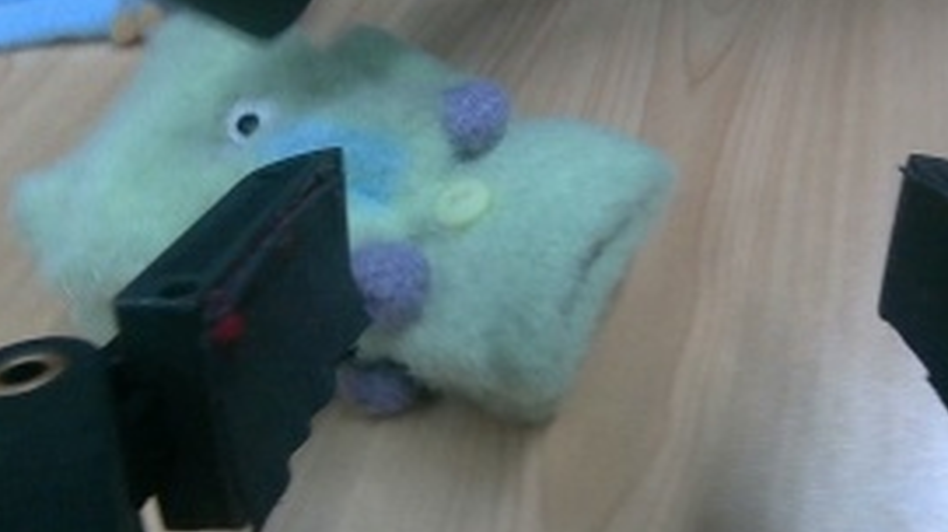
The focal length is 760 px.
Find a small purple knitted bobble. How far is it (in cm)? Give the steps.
Position in the image: (474, 99)
Endpoints: (442, 120), (508, 120)
Size in the image = 508 - 442 = 66 px
Actual size ~ 1.3 cm
Depth = focal length * actual size / size in the image = 760 * 1.3 / 66 = 15.0 cm
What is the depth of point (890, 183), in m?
0.176
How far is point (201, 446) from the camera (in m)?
0.068
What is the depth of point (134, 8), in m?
0.240
